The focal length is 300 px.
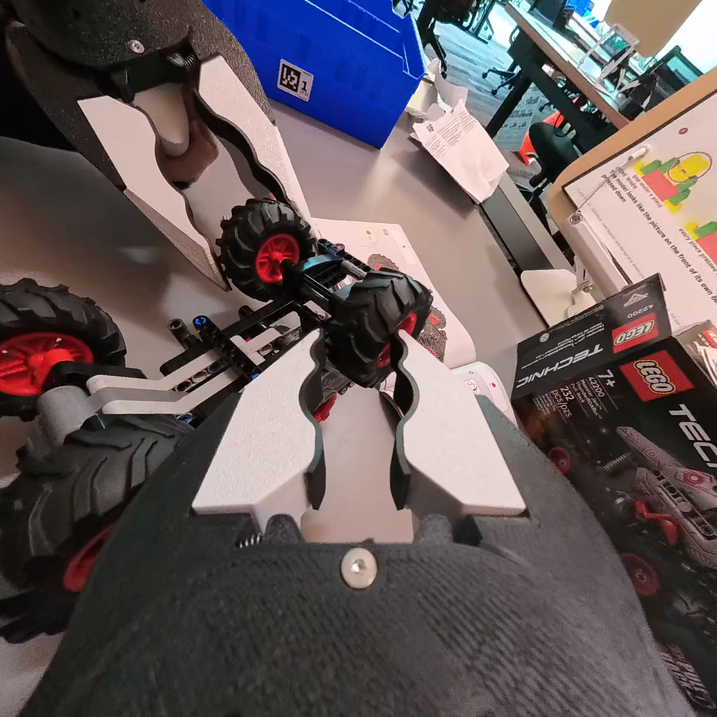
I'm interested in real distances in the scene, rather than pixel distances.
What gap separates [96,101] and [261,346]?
13.9 centimetres

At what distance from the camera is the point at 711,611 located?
214 millimetres

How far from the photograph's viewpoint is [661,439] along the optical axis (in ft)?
0.720

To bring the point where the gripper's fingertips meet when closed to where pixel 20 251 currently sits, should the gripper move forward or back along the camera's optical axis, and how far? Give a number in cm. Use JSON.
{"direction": "forward", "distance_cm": 4.4}

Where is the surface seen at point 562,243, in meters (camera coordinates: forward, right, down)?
(0.766, 0.520, -0.292)

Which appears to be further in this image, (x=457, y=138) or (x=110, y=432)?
(x=457, y=138)

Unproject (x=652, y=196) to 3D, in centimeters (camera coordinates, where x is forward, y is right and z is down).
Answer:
(31.2, 30.5, -16.8)

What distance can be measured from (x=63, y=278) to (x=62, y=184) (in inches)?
3.46

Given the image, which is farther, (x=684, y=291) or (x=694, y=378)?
(x=684, y=291)

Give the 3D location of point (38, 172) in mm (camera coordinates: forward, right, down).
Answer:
(225, -239, -139)

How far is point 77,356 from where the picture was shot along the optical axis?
5.04 inches

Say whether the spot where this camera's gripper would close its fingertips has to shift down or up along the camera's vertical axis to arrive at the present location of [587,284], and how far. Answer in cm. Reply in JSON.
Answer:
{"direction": "up", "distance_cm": 9.8}

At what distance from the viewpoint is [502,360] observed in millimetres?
345

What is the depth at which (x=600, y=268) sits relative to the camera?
0.319 m

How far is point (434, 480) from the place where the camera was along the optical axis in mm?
67

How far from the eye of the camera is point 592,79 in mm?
1381

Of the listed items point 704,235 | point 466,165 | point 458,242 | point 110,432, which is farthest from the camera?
point 466,165

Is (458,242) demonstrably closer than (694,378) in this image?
No

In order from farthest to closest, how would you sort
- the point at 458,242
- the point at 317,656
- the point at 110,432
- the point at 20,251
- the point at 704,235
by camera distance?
the point at 458,242
the point at 704,235
the point at 20,251
the point at 110,432
the point at 317,656

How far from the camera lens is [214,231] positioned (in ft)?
0.870

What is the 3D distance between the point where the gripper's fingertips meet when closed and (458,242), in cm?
33.6

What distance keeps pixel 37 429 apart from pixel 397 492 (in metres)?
0.165

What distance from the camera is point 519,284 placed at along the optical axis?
1.429ft

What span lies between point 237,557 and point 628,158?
47.4cm

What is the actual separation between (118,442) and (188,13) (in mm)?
211

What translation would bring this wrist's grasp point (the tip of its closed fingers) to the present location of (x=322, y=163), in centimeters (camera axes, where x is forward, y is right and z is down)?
(22.3, -4.5, -22.9)

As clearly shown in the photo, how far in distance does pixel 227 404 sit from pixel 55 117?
0.167 m
